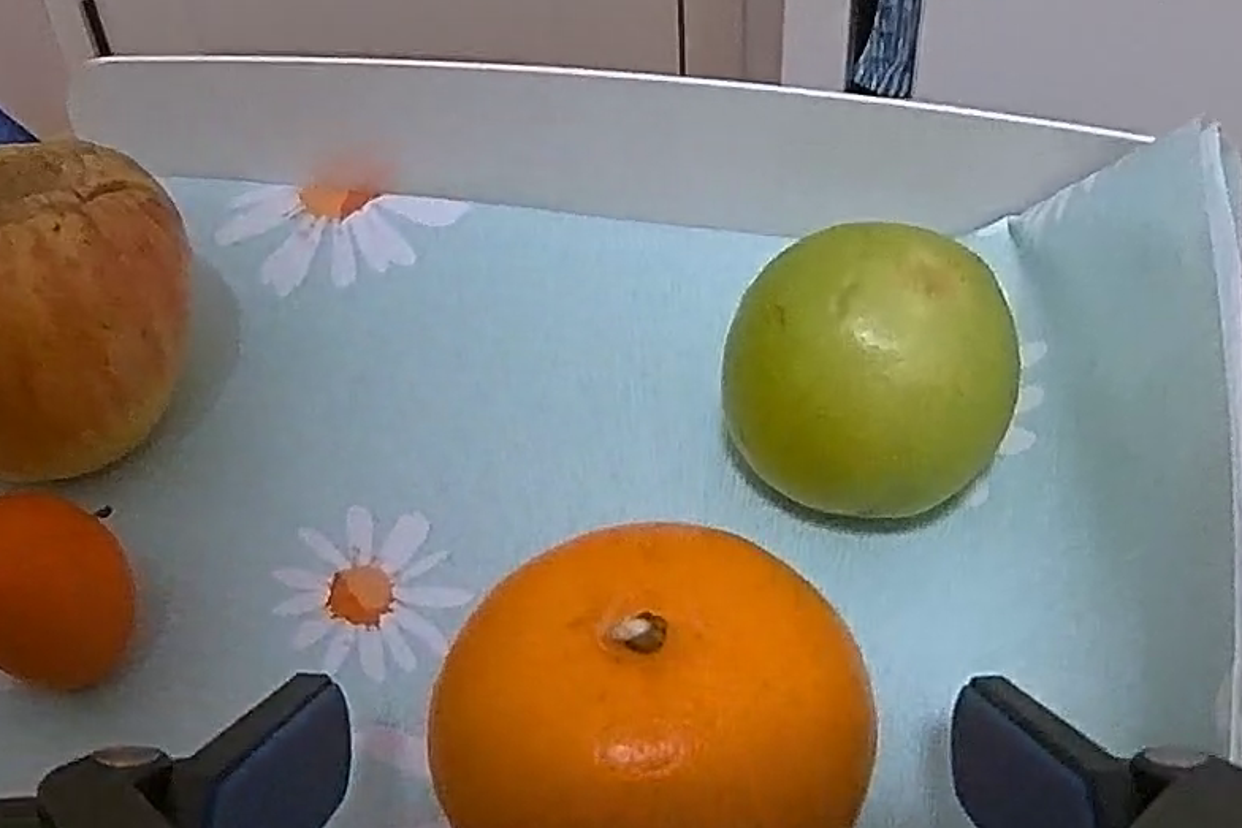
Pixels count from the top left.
Q: After rotating the photo 90 degrees counterclockwise, is the small green fruit seen at <876, 352> higher or lower than the large orange seen at <647, 710>?
A: Higher.
Q: If paper is unrolled rightward across the image from beyond both, which of the large orange seen at <647, 710> or the small green fruit seen at <876, 352> vanishes under it second?
A: The small green fruit.
